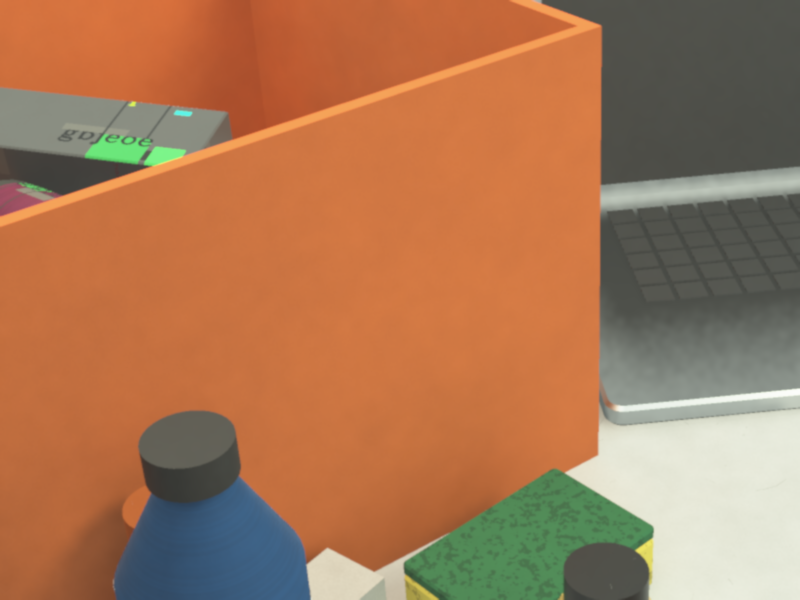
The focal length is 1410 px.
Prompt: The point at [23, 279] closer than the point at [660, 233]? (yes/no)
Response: yes

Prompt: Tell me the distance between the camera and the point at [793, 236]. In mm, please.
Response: 838

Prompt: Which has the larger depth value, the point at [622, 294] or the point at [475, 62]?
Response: point at [622, 294]

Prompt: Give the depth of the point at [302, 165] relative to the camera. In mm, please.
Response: 518

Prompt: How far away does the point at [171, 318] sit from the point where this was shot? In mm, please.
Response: 511

